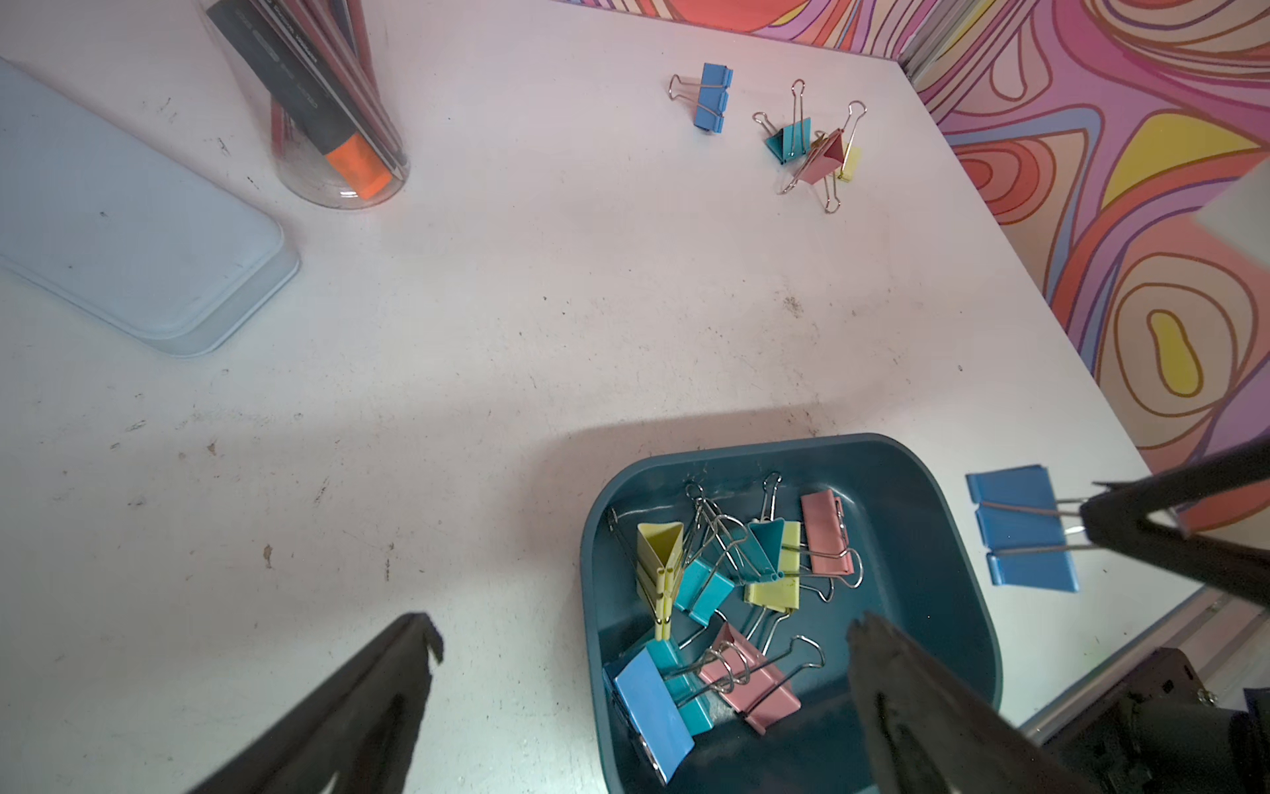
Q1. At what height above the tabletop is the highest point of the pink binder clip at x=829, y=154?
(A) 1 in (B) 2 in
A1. (B)

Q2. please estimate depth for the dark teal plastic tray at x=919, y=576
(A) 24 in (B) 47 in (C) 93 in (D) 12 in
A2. (D)

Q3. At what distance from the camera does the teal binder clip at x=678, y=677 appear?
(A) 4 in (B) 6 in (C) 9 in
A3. (C)

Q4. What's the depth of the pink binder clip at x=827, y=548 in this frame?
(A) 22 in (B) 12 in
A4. (B)

